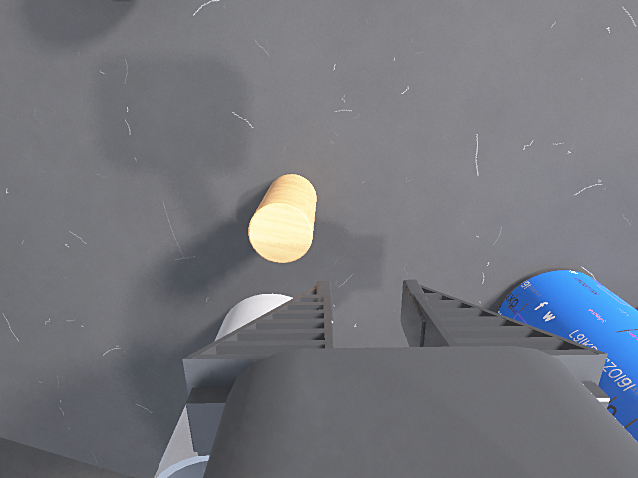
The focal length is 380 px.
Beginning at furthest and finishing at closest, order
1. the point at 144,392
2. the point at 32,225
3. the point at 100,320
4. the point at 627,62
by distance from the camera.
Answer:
the point at 144,392
the point at 100,320
the point at 32,225
the point at 627,62

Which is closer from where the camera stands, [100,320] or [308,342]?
[308,342]

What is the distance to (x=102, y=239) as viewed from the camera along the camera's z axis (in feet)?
0.733

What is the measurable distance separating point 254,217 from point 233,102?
0.073 metres

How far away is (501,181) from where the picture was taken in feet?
0.674

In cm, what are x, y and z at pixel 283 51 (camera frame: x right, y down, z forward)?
(-1.7, -9.1, 18.4)

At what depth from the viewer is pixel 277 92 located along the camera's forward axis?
191 millimetres

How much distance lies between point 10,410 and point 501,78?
0.386m

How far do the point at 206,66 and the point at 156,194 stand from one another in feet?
0.246

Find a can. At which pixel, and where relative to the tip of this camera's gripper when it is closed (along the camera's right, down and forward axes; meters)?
[587, 324], offset (0.107, 0.016, 0.035)

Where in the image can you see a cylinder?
(284, 220)

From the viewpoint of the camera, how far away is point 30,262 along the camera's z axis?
0.756 ft

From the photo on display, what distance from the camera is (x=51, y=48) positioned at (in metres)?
0.186

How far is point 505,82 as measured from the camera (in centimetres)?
18.7

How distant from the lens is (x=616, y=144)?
19.7 cm

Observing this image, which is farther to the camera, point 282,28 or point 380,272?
point 380,272

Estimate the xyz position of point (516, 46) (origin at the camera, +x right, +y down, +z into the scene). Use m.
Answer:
(0.094, -0.092, 0.181)

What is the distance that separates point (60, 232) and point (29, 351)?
9.6 cm

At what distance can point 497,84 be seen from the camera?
7.37 inches
